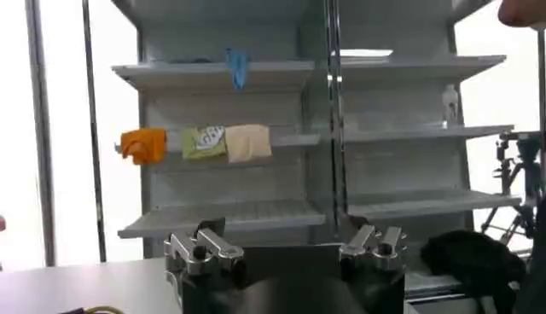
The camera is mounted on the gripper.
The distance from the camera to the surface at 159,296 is 1.6 feet.
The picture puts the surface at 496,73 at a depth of 5.0 feet.
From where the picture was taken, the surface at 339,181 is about 3.8 feet away.
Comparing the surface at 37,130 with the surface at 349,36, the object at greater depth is the surface at 37,130.
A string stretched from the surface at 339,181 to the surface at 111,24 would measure 5.4 feet.
